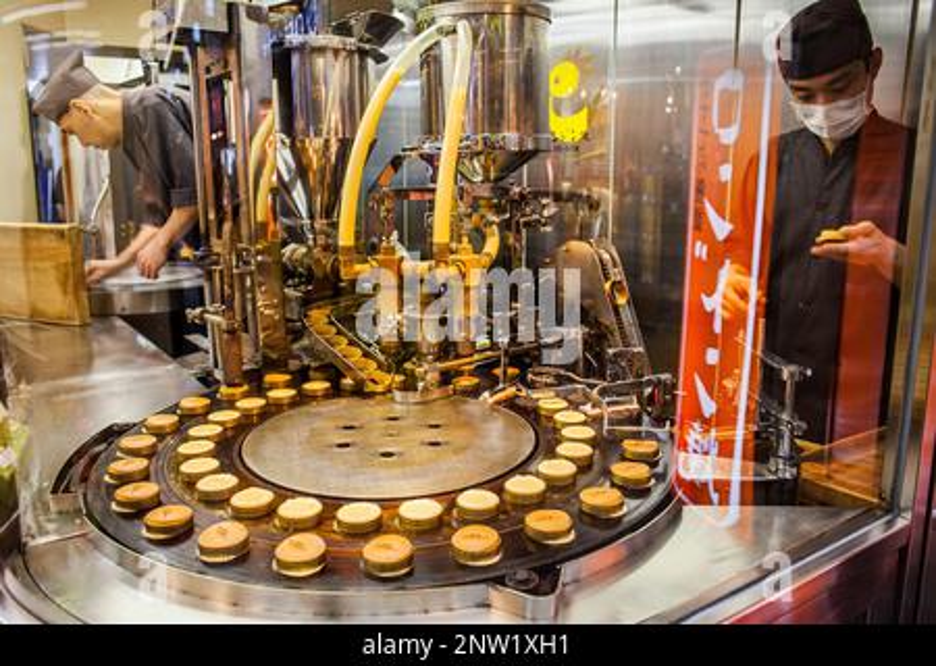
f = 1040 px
I need the actual distance from the yellow tube at (369,138) to the white face mask at (835,117), not the on-screen one. Answer in centimeters. No need to be exact.
90 cm
How far from the worker wearing black cap at (142,146) is the black uniform shirt at (812,275) (centimeters)? No need to be exact.
170 cm
Where along the depth axis is the white face mask at (835,117), counting from the camera (centimeters)? No need to be exact.
202 cm
Give me the depth of the round metal griddle at (387,448). Answer in centimeters. No need to be exact.
177 cm
